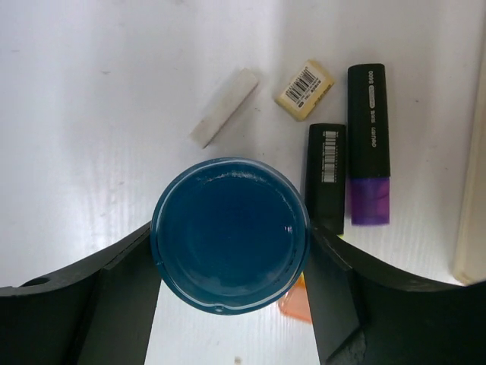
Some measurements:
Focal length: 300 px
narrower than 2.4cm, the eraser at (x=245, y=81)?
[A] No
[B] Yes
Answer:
B
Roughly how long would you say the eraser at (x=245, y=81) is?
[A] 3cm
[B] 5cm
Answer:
B
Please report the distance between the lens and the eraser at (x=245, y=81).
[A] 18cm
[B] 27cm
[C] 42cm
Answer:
A
